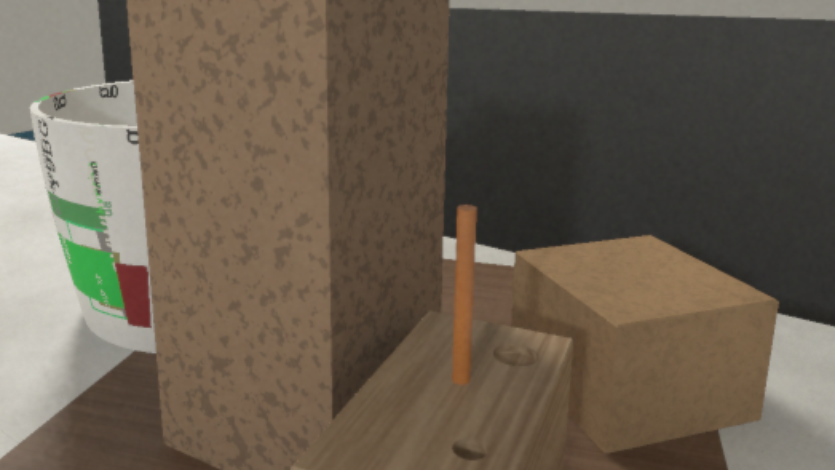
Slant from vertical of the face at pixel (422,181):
0 deg
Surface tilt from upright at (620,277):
90 deg
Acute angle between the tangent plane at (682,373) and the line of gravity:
0 deg
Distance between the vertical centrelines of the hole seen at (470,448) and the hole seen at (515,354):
5 centimetres
